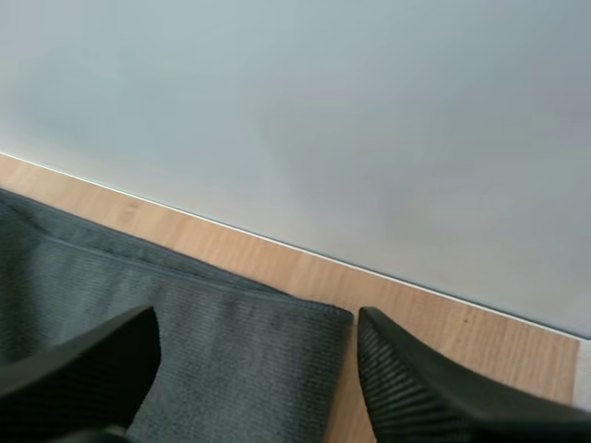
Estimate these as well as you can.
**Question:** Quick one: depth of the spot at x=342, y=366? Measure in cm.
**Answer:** approx. 17.3 centimetres

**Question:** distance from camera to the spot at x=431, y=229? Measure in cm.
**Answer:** approx. 14.3 centimetres

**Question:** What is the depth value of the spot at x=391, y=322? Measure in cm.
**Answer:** approx. 10.2 centimetres

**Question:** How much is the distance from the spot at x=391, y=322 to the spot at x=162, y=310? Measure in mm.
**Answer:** approx. 152 millimetres

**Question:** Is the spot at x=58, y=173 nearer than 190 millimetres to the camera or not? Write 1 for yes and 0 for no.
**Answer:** 0

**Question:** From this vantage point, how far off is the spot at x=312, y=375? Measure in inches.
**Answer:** approx. 6.8 inches

